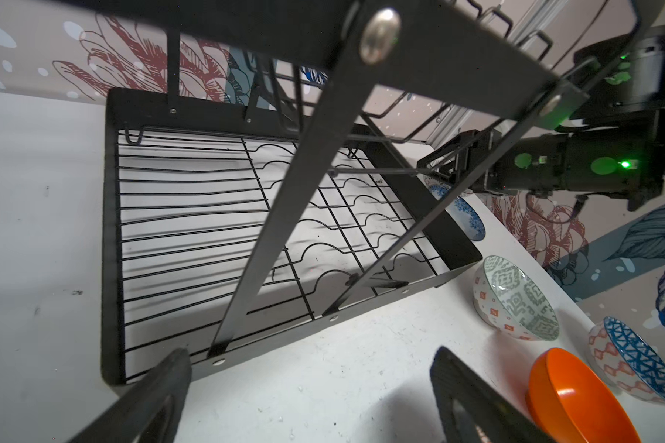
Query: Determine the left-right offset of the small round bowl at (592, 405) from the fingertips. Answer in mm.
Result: Approximately 346mm right.
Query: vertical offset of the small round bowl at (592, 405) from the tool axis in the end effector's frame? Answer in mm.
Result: Move the gripper 239mm down.
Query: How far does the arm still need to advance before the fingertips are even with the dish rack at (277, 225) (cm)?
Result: 1.6cm in the pointing direction.
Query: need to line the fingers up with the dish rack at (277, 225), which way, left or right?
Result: My answer: left.
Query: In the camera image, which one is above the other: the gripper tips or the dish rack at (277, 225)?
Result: In the camera image, the dish rack at (277, 225) is above the gripper tips.
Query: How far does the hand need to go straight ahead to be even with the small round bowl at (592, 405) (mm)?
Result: 109mm ahead.
